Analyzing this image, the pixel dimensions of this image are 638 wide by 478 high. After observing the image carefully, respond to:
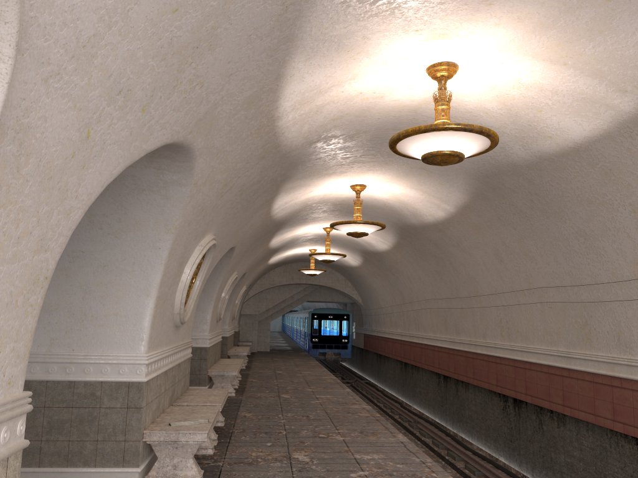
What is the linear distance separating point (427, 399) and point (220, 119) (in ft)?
42.3

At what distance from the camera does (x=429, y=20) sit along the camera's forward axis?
14.4ft

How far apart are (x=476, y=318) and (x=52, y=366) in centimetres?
865

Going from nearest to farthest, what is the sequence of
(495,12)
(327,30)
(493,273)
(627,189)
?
(327,30)
(495,12)
(627,189)
(493,273)

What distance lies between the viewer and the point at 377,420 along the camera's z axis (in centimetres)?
891

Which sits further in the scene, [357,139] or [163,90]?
[357,139]

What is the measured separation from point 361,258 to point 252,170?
12276 mm

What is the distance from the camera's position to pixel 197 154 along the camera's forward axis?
438 cm

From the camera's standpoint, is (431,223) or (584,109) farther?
(431,223)

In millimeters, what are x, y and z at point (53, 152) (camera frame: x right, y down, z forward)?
(-1111, -362, 2316)

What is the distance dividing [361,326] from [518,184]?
739 inches

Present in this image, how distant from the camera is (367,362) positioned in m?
24.2

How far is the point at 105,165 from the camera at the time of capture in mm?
2896

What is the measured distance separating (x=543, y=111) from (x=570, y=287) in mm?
3205

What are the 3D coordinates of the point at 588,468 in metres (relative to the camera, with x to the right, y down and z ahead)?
(3.76, 3.20, 7.70)

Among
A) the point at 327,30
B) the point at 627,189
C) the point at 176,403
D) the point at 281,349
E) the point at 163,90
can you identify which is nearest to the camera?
the point at 163,90

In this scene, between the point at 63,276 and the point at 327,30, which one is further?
the point at 63,276

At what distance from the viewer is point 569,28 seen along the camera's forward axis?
14.4 feet

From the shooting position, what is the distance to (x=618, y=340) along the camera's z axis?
696cm

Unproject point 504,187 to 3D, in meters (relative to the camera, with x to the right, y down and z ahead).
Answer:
(2.61, -0.73, 7.74)

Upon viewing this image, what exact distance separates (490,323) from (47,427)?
27.1 feet

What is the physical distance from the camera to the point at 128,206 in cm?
494

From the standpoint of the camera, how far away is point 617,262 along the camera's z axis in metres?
6.67
